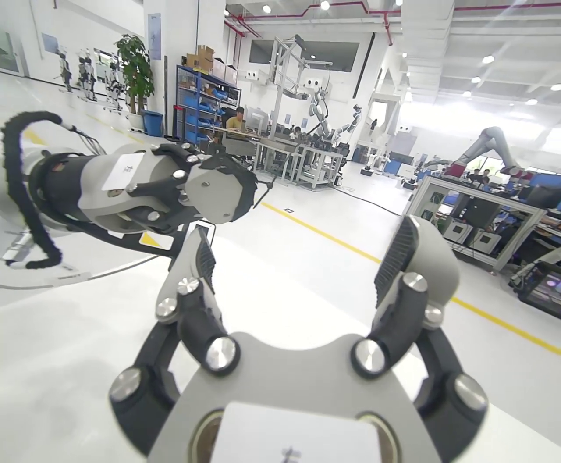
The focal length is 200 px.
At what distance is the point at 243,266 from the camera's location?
50.7 centimetres

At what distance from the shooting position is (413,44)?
14.003 feet

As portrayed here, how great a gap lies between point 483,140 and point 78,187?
374.6cm

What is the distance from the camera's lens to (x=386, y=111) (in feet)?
19.565

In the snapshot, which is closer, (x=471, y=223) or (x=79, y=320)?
(x=79, y=320)

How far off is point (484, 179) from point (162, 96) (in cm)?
602.4

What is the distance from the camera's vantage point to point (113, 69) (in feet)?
15.211

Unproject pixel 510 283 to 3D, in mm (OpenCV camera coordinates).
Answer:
(2490, 785, 2275)

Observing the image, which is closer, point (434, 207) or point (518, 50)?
point (434, 207)

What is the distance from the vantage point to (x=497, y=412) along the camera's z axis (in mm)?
321

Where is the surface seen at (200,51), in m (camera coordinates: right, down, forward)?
(-1.978, -3.377, 3.984)

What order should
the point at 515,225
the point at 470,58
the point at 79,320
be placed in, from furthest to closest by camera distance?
1. the point at 470,58
2. the point at 515,225
3. the point at 79,320

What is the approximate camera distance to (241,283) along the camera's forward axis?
0.450m

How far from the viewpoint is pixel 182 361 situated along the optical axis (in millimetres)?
280

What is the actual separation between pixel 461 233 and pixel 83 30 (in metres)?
8.617

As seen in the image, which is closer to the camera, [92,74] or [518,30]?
[518,30]

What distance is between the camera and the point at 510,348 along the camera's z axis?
4.653 ft

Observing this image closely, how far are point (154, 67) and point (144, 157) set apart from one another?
5.766 metres

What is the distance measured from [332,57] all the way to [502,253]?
6.357m

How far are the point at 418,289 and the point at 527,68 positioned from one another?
22.874 ft

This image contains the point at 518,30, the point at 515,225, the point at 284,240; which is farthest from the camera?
the point at 518,30

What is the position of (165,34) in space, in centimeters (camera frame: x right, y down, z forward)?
(-252.6, -348.6, 373.3)

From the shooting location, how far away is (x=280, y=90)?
3.986 m
